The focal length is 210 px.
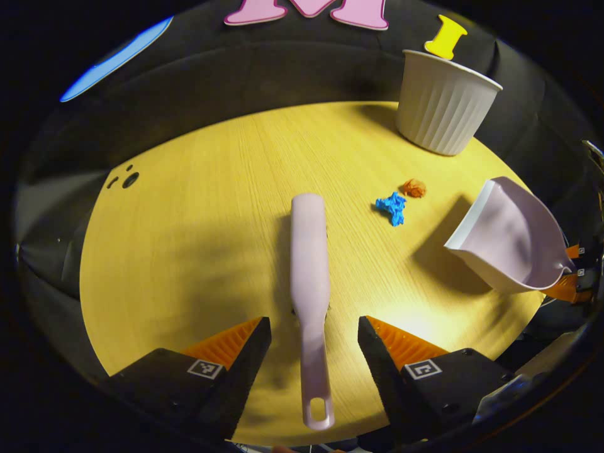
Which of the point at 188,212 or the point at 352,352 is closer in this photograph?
the point at 352,352

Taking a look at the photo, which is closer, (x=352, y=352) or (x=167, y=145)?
(x=352, y=352)

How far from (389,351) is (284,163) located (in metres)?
0.306

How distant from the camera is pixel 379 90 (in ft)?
1.267

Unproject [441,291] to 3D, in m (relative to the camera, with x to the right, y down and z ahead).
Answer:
(0.171, 0.090, 0.191)

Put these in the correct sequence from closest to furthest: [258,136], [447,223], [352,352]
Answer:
[352,352]
[447,223]
[258,136]

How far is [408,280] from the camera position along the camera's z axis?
0.669ft

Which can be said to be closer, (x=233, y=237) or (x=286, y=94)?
(x=233, y=237)

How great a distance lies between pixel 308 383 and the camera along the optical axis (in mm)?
101

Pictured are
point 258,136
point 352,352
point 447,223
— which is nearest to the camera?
point 352,352

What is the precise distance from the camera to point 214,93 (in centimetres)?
29.7

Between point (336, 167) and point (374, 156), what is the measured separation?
76mm

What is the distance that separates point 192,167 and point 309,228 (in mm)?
293

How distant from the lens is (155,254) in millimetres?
238

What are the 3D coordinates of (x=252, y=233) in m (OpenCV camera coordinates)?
(-0.063, 0.009, 0.249)

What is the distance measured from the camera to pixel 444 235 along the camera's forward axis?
228 millimetres

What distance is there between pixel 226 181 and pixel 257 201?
0.076 metres

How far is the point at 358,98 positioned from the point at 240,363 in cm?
59.9

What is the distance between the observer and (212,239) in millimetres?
248

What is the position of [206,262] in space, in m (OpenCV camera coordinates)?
(-0.123, 0.051, 0.232)

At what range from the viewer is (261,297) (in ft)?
0.679

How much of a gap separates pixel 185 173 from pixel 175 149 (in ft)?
0.425

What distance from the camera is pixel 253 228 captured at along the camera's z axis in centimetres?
25.3
